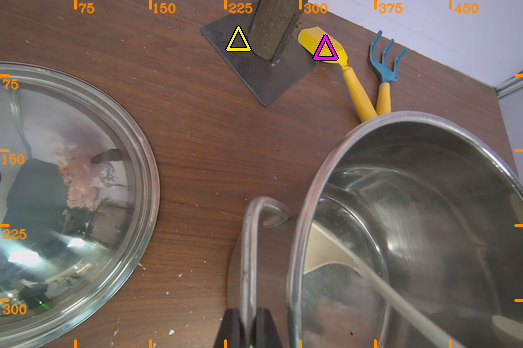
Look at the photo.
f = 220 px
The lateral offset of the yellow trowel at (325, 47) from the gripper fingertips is 0.145 m right.
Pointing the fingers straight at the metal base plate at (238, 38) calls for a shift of 0.013 m left and 0.130 m up.
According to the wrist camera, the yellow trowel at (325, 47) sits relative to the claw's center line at 0.120 m up.
